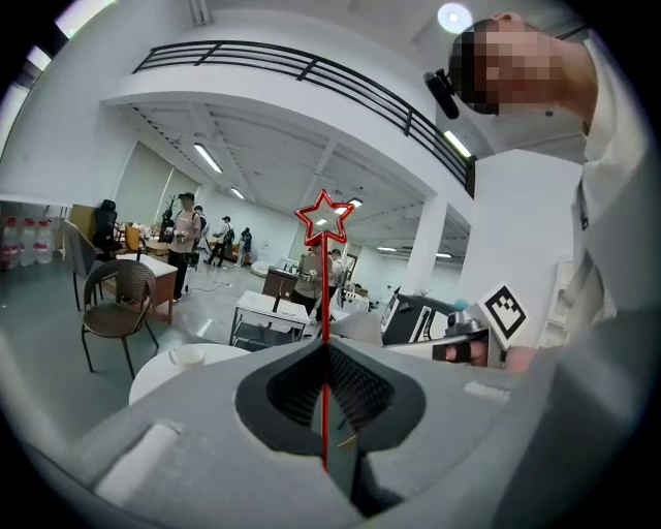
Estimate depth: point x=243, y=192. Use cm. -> 462.0
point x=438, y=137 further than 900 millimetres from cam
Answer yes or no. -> yes
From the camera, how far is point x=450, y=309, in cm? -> 94.9
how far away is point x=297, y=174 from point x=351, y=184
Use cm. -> 118.7
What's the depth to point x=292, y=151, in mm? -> 2284
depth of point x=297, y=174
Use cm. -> 307.7
